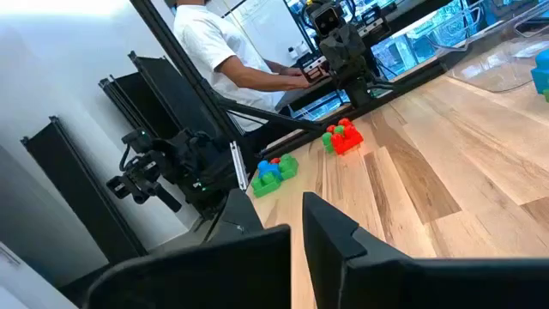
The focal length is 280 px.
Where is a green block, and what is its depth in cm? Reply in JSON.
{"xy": [266, 184], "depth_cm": 63.9}
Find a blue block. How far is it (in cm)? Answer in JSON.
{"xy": [266, 167], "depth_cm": 65.4}
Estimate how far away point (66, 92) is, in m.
2.670
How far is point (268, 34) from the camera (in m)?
3.154
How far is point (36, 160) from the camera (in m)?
2.912
